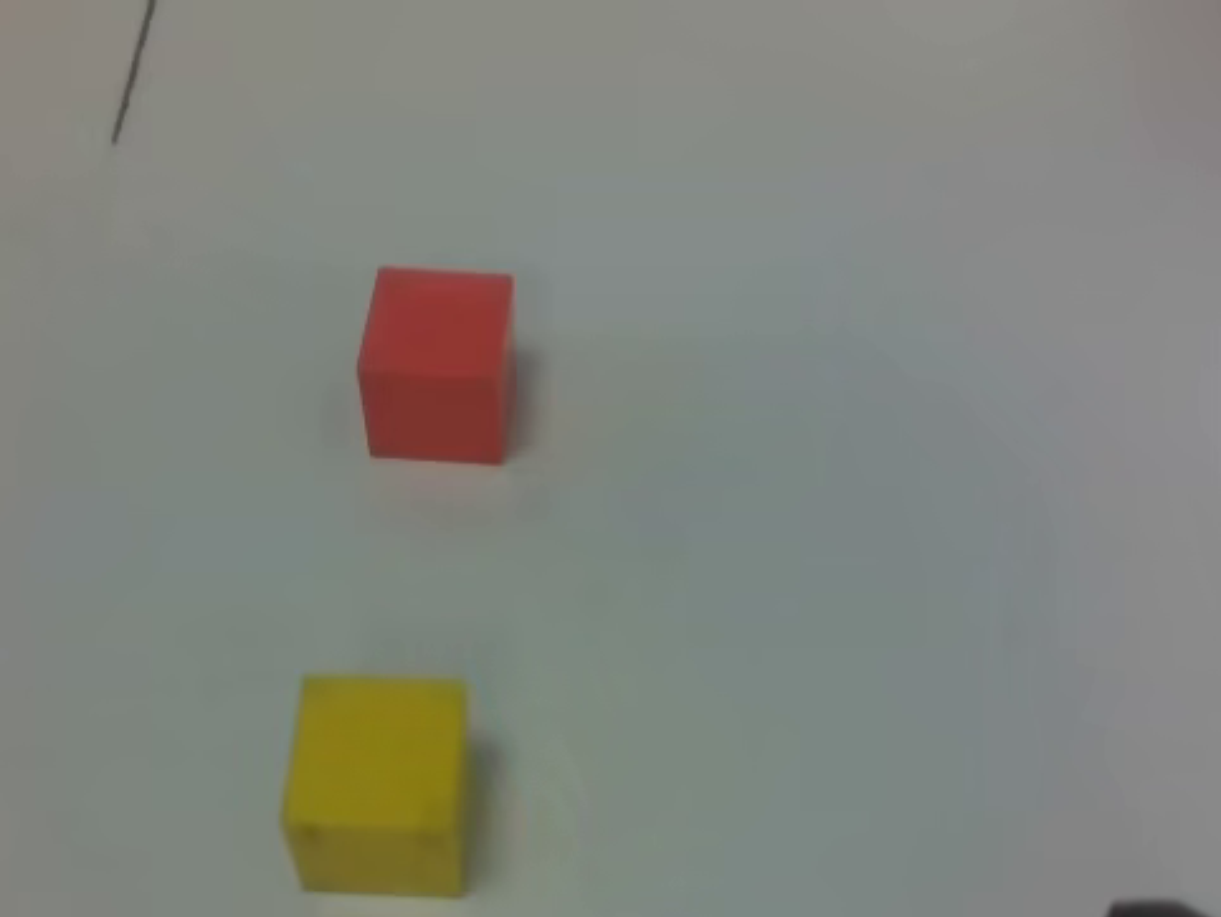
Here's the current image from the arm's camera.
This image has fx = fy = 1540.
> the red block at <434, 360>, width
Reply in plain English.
About 4.3 cm, judging by the image.
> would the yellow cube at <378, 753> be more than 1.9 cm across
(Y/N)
Y.
